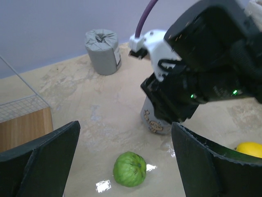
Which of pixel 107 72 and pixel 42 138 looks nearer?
pixel 42 138

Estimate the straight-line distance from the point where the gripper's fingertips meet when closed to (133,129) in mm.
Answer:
303

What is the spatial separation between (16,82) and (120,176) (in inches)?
19.62

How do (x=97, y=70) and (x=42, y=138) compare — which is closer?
(x=42, y=138)

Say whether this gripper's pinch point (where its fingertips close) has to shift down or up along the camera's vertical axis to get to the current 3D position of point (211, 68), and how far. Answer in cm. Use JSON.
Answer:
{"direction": "up", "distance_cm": 5.9}

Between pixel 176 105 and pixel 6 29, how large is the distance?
1.791 ft

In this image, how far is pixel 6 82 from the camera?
21.99 inches

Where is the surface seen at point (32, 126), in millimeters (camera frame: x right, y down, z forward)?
(-285, 76, 447)

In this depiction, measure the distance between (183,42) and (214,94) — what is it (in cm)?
7.9

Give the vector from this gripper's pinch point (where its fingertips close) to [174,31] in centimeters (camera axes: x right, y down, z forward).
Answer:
(5.0, -9.5, 1.5)

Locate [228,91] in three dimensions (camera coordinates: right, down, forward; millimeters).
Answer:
(108, -9, 180)

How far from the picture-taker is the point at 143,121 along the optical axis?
43.1 centimetres

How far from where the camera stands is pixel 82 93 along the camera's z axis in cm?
51.9

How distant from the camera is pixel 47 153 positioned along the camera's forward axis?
0.093 metres

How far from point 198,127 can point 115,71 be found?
0.320 metres

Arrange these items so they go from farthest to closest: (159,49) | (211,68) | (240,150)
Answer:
1. (240,150)
2. (159,49)
3. (211,68)

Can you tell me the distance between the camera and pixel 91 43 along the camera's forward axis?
471 millimetres

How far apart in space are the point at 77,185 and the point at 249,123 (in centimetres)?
47.8

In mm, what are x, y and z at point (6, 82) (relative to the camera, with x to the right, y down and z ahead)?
(-450, -59, 556)

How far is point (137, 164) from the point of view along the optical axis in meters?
0.339

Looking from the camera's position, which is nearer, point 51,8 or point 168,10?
point 51,8

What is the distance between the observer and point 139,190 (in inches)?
14.37

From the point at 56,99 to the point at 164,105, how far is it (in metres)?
0.386

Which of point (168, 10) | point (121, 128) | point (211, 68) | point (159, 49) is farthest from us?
point (168, 10)

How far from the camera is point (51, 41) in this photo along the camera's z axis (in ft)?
1.803

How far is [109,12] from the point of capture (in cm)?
54.6

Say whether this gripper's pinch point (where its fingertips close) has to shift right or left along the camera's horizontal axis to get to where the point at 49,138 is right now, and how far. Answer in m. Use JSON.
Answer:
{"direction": "left", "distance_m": 0.045}
